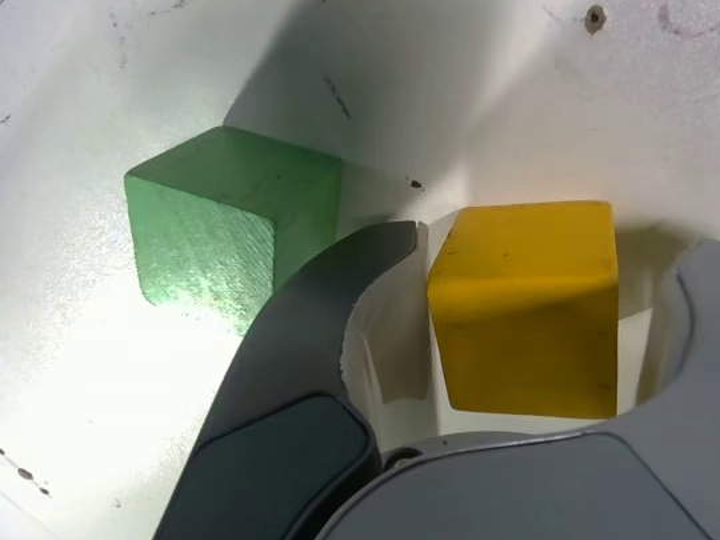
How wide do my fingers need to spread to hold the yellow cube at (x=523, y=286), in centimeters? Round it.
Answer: 4
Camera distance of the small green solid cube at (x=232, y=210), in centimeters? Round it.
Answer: 12
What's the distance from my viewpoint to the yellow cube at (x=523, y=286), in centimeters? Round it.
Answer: 10
